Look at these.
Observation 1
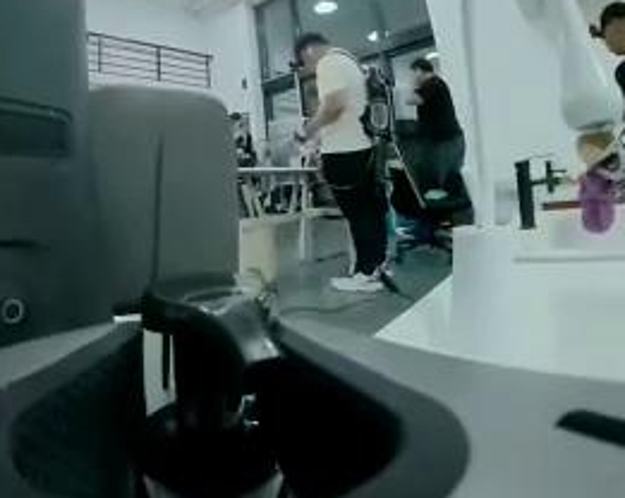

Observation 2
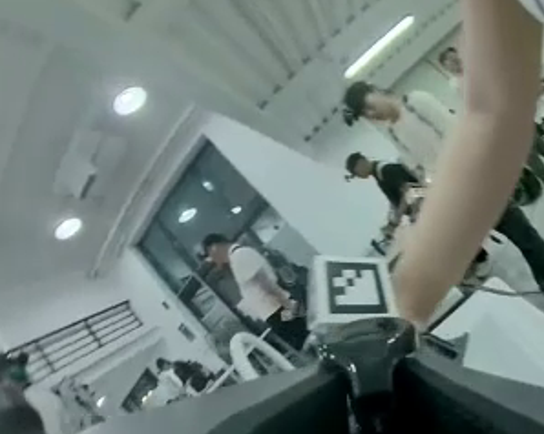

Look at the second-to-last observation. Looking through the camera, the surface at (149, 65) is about 4.94 m away.
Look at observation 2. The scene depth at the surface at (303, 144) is 4.39 m.
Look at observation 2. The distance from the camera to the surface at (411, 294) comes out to 0.24 m.
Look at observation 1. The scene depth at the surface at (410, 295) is 2.11 m.
